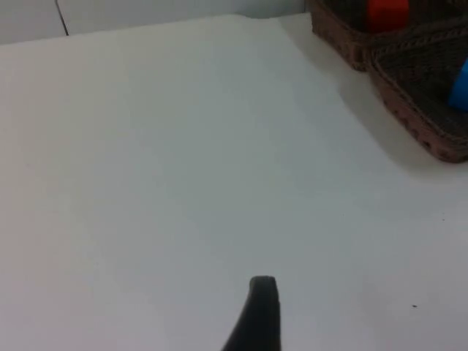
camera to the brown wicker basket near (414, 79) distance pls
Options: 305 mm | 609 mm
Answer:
609 mm
